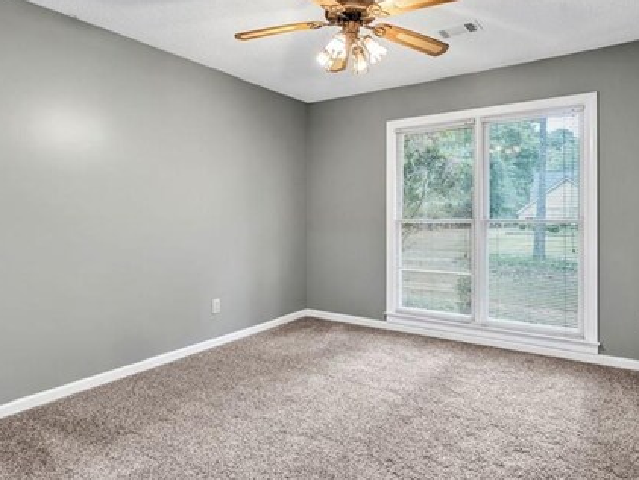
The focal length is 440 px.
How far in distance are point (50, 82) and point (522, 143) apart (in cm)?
369

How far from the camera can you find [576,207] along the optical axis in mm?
3540

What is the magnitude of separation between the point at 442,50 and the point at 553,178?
1.83 m

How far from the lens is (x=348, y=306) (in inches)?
194

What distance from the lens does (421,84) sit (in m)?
4.30

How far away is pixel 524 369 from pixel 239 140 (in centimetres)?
325

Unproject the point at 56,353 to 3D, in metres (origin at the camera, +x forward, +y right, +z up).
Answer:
(3.10, -1.72, -0.74)

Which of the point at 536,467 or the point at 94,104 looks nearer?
the point at 536,467

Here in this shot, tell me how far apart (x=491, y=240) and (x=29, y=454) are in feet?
12.0

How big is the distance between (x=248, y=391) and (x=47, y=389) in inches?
50.1

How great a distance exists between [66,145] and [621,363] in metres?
4.41

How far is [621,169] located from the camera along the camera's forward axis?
3.25m

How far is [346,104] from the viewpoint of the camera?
4.83 m

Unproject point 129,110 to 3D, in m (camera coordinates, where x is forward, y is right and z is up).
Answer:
(3.44, -1.43, 1.00)

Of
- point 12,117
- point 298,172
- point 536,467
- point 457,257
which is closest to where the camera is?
point 536,467

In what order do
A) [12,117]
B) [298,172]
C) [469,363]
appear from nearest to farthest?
[12,117]
[469,363]
[298,172]

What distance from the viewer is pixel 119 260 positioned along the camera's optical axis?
343cm

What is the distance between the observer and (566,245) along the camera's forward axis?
3.61m

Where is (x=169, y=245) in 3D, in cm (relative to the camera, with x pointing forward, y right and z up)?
(378, -124, -4)

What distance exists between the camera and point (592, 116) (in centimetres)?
334

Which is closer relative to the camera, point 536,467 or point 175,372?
point 536,467

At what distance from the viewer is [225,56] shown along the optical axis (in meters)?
3.73
